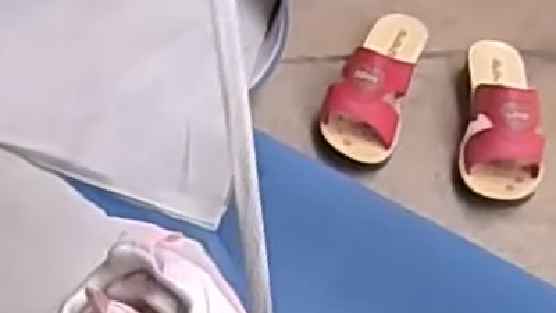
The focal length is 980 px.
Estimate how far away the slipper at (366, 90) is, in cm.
110.4
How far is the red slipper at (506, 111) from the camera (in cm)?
107.3
